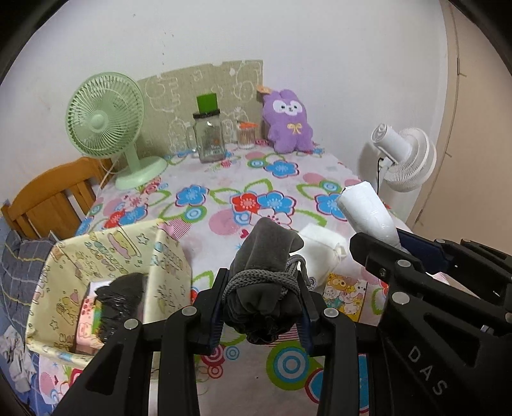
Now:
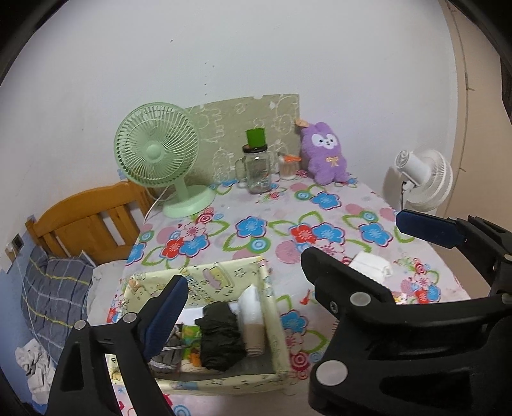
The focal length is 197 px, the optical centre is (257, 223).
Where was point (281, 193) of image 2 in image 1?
[233, 162]
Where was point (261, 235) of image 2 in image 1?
[199, 203]
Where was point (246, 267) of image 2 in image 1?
[147, 232]
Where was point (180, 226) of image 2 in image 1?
[126, 197]
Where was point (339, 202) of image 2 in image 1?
[296, 171]
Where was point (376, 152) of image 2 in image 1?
[351, 126]
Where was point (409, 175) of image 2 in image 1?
[386, 151]
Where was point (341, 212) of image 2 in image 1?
[296, 181]
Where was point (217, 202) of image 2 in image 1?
[167, 172]
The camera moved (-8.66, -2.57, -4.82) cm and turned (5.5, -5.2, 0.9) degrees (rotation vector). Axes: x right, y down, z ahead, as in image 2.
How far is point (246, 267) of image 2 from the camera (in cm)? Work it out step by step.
Same point in image 1: (147, 232)
Lens distortion: too large to triangulate
Estimated depth ≈ 24.6 cm
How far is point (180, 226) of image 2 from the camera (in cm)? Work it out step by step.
Same point in image 1: (126, 197)
Lens distortion: too large to triangulate
Estimated depth ≈ 49.4 cm
